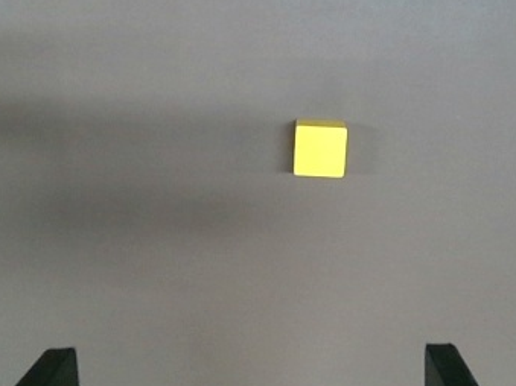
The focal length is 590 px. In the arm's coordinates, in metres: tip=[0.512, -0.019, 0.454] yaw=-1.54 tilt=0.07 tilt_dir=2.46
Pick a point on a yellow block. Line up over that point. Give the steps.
Yellow block: pixel (320, 140)
Spot straight below the gripper: (297, 130)
Gap right in the picture ≈ 0.022 m
Gap up in the picture ≈ -0.009 m
Picture right, in the arm's axes = (cos(yaw), sin(yaw)) = (cos(-1.54), sin(-1.54)) = (0.031, -1.000)
Picture up, in the arm's axes = (-sin(yaw), cos(yaw)) = (1.000, 0.031)
Move = gap right * picture right + gap up * picture up = 0.022 * (0.031, -1.000) + (-0.009) * (1.000, 0.031) = (-0.008, -0.022) m
New position = tip + move = (0.512, -0.019) + (-0.008, -0.022) = (0.504, -0.041) m
Length of the move = sqrt((-0.008)^2 + (-0.022)^2) = 0.023 m
Already lined up (within 0.02 m)? 0.023 >= 0.02, so no
